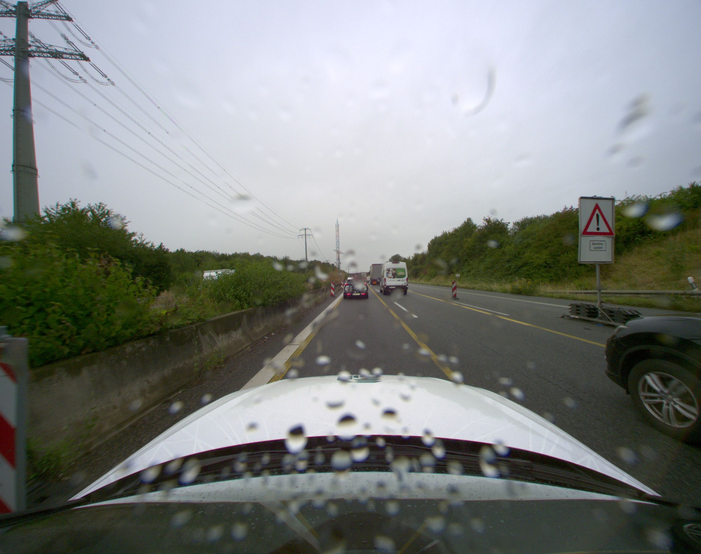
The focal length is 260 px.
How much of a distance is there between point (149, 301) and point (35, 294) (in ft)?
2.87

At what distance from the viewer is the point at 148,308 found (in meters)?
3.20

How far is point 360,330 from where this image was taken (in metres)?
7.64

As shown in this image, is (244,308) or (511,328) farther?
(511,328)

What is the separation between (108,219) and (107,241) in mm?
2358

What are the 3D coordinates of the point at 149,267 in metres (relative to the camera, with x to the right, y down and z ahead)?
(-23.67, -0.87, 30.16)

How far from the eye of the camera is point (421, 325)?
813 centimetres

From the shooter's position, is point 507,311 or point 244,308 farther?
point 507,311

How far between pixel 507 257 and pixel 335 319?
93.9 ft

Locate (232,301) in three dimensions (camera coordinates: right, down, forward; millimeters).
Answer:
(-3001, 620, 6382)

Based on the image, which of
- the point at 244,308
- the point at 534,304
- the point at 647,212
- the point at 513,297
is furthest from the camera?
the point at 647,212

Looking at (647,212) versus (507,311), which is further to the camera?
(647,212)

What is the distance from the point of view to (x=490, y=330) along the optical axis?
23.5ft

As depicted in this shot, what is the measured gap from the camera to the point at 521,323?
8089mm

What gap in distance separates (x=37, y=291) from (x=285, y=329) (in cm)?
546

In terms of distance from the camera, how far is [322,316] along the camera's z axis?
10454 millimetres

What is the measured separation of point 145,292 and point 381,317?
774 centimetres

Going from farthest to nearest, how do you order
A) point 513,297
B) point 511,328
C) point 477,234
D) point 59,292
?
1. point 477,234
2. point 513,297
3. point 511,328
4. point 59,292

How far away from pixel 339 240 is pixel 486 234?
24556mm

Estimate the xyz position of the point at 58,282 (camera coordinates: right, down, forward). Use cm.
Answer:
(-287, 7, 253)

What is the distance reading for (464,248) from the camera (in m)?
48.5

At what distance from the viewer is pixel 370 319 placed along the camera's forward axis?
368 inches

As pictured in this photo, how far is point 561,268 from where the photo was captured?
73.2 ft
